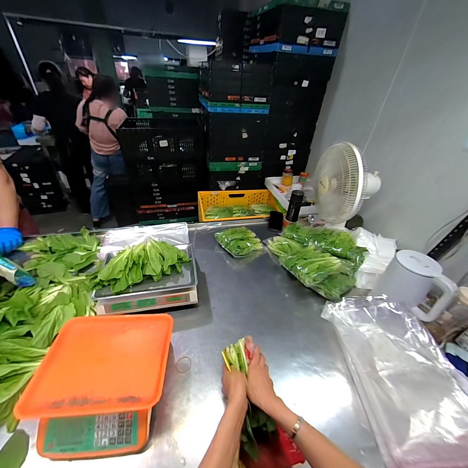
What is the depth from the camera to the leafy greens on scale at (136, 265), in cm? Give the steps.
Edge pixels: (95, 285), (186, 253)
Real span across the view: about 35.6 cm
Span in pixels = sqrt((186 - 95)^2 + (285 - 253)^2) = 96 px
Focal length: about 220 px
Depth = focal length * real span / span in pixels = 220 * 35.6 / 96 = 81.6 cm
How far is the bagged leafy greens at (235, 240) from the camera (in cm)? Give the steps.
Edge pixels: (216, 241), (261, 241)
Real span across the view: about 22.6 cm
Span in pixels = 261 - 216 = 45 px
Depth = focal length * real span / span in pixels = 220 * 22.6 / 45 = 110.5 cm
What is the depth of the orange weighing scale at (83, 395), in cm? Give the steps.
Edge pixels: (21, 394), (162, 394)
Real span across the view: about 36.8 cm
Span in pixels = 162 - 21 = 141 px
Depth = focal length * real span / span in pixels = 220 * 36.8 / 141 = 57.4 cm
